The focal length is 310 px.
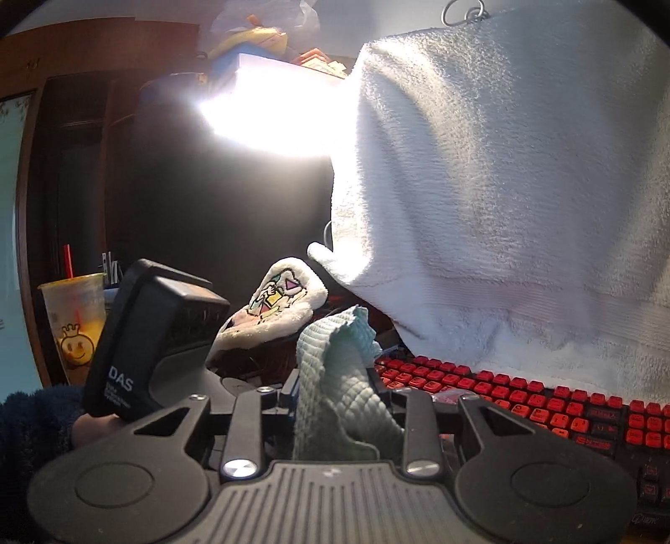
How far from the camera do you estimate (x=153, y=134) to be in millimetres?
329

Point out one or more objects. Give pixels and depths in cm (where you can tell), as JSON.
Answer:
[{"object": "plush slipper", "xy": [277, 305]}, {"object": "green cloth", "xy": [339, 388], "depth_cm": 10.2}, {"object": "yellow drink cup", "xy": [75, 322], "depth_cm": 24.3}]

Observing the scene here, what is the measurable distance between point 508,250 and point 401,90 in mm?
222

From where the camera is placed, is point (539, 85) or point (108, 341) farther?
point (539, 85)

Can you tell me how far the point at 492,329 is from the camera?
320 millimetres

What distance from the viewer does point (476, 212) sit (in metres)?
0.28

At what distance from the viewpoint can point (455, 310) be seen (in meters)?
0.35

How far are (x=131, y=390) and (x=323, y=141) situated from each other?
0.50 metres

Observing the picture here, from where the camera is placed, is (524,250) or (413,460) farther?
(524,250)

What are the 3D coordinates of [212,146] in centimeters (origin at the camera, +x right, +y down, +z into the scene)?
(-17.3, -23.0, 38.5)

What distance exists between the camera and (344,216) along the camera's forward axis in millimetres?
407

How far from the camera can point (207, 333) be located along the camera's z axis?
17.9 centimetres

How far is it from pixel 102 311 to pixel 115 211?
4.486ft

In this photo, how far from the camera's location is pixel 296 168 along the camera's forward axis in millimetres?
478

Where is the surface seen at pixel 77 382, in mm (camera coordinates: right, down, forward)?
(-270, 82, 242)

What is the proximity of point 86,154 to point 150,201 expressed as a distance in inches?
73.12

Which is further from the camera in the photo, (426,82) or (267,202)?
(267,202)

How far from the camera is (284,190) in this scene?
18.67 inches
